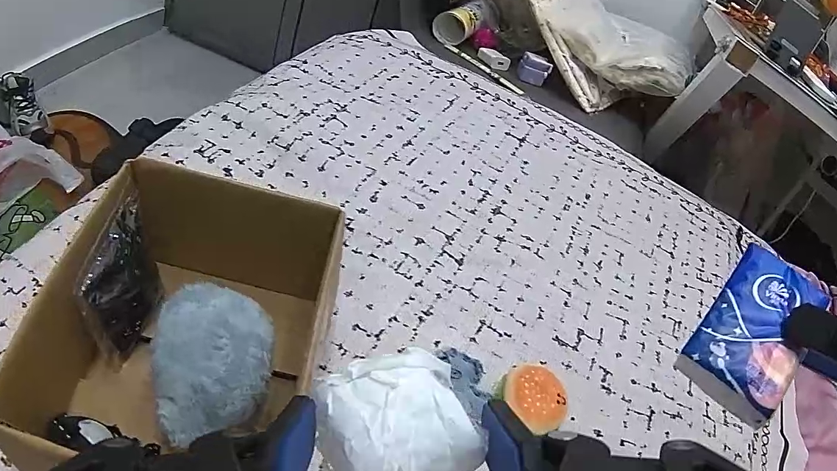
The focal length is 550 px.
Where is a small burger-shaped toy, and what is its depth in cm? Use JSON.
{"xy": [533, 398], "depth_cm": 35.2}
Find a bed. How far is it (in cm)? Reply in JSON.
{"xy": [480, 172], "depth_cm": 56.5}
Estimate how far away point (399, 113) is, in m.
0.597
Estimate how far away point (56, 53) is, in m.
1.144
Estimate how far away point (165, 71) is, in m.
1.345
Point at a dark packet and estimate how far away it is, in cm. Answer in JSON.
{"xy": [116, 279], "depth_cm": 30.0}
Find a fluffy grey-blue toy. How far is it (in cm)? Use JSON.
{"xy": [212, 363], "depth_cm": 27.2}
